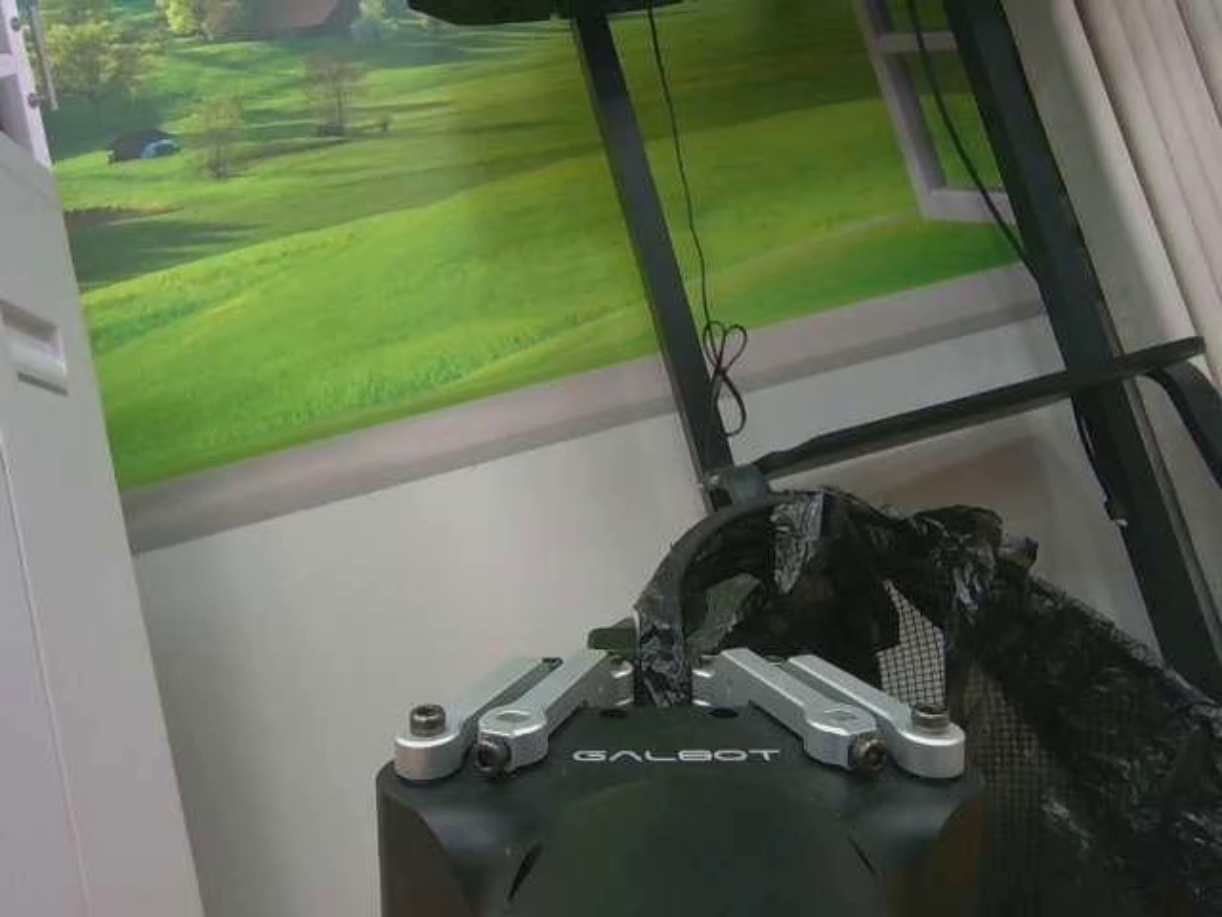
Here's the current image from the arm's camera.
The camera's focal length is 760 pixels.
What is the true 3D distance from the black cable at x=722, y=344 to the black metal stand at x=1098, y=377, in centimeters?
44.5
